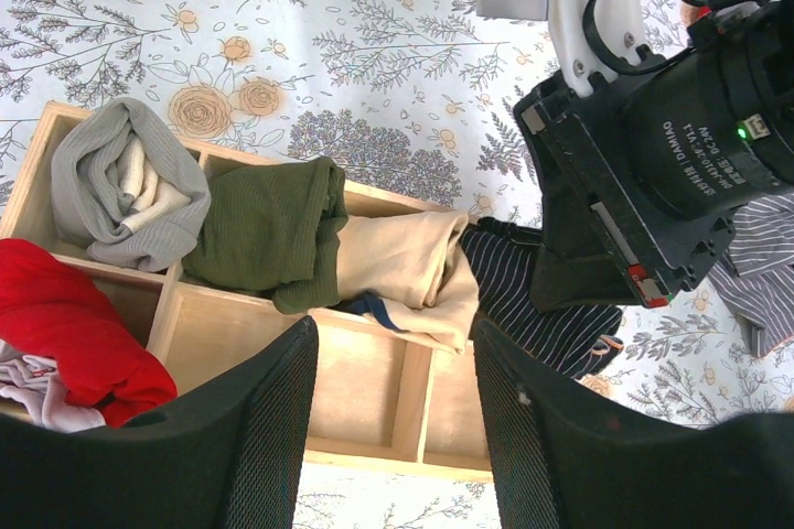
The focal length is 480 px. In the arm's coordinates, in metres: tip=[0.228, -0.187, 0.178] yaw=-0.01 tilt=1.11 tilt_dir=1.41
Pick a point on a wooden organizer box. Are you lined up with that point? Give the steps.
Wooden organizer box: pixel (397, 421)
Where the gripper would land if lowered straight down: (323, 352)
Gap right in the image ~ 0.049 m
Gap up in the image ~ -0.045 m
Image right, in the arm's axes = (cos(yaw), sin(yaw)) = (cos(-0.01), sin(-0.01)) = (1.000, -0.010)
Image up, in the arm's axes = (-sin(yaw), cos(yaw)) = (0.010, 1.000)
Move = gap right * image right + gap up * image up = 0.049 * (1.000, -0.010) + (-0.045) * (0.010, 1.000) = (0.049, -0.045) m
New position = tip + move = (0.228, -0.187) + (0.049, -0.045) = (0.277, -0.232) m
Distance to move = sqrt(0.049**2 + (-0.045)**2) = 0.067 m
Lined up (within 0.02 m)? 0.067 >= 0.02, so no
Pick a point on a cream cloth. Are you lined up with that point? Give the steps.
Cream cloth: pixel (404, 263)
Where the gripper would land if lowered straight down: (323, 352)
Gap right in the image ~ 0.035 m
Gap up in the image ~ 0.046 m
Image right, in the arm's axes = (cos(yaw), sin(yaw)) = (cos(-0.01), sin(-0.01)) = (1.000, -0.010)
Image up, in the arm's axes = (-sin(yaw), cos(yaw)) = (0.010, 1.000)
Move = gap right * image right + gap up * image up = 0.035 * (1.000, -0.010) + 0.046 * (0.010, 1.000) = (0.035, 0.046) m
New position = tip + move = (0.228, -0.187) + (0.035, 0.046) = (0.263, -0.141) m
Distance to move = sqrt(0.035**2 + 0.046**2) = 0.058 m
Lined up (within 0.02 m)? 0.058 >= 0.02, so no
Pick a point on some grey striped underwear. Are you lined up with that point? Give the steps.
Grey striped underwear: pixel (790, 274)
Where the gripper would land if lowered straight down: (323, 352)
Gap right in the image ~ 0.416 m
Gap up in the image ~ 0.073 m
Image right, in the arm's axes = (cos(yaw), sin(yaw)) = (cos(-0.01), sin(-0.01)) = (1.000, -0.010)
Image up, in the arm's axes = (-sin(yaw), cos(yaw)) = (0.010, 1.000)
Move = gap right * image right + gap up * image up = 0.416 * (1.000, -0.010) + 0.073 * (0.010, 1.000) = (0.417, 0.069) m
New position = tip + move = (0.228, -0.187) + (0.417, 0.069) = (0.645, -0.118) m
Distance to move = sqrt(0.417**2 + 0.069**2) = 0.423 m
Lined up (within 0.02 m)? 0.423 >= 0.02, so no
